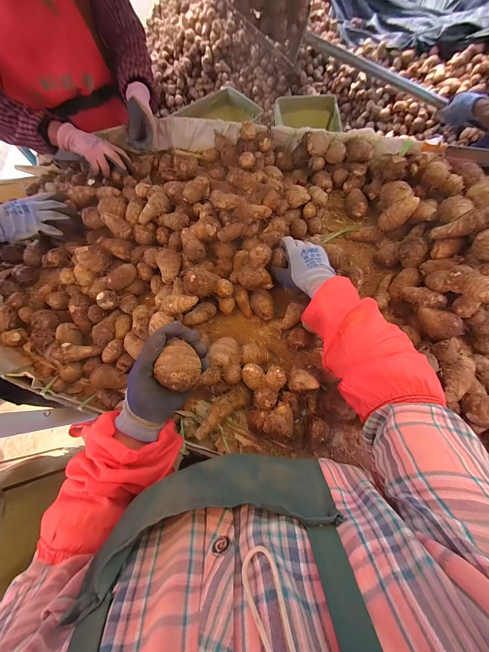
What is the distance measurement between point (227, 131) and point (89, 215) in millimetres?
442

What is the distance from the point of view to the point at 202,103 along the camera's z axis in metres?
1.048

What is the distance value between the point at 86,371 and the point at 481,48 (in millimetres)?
2492

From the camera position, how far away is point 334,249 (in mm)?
523

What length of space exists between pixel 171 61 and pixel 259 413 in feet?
7.913

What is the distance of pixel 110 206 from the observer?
21.71 inches

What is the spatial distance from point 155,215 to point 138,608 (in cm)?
60.9

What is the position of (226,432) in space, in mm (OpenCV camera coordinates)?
(-33, 191, 438)

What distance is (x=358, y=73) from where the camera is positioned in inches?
60.55

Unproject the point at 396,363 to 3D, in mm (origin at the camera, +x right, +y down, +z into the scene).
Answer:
(186, 46, 297)

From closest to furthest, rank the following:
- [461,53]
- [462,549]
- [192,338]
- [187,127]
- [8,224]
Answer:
[462,549] → [192,338] → [8,224] → [187,127] → [461,53]

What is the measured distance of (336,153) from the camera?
1.929 feet

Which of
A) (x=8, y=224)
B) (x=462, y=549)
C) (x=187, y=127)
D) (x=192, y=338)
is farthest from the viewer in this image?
(x=187, y=127)

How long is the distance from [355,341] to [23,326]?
2.189 feet

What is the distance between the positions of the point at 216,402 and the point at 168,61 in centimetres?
236.8

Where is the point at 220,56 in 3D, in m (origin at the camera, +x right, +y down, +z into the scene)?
(-0.155, -1.750, 1.583)

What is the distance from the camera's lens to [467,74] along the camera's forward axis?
1399 millimetres

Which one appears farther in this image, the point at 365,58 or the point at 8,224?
the point at 365,58

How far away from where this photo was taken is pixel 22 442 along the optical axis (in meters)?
1.256

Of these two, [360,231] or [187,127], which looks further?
[187,127]

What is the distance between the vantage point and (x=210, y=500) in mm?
205

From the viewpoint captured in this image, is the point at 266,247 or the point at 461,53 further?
the point at 461,53

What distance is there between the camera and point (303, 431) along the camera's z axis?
0.407 m
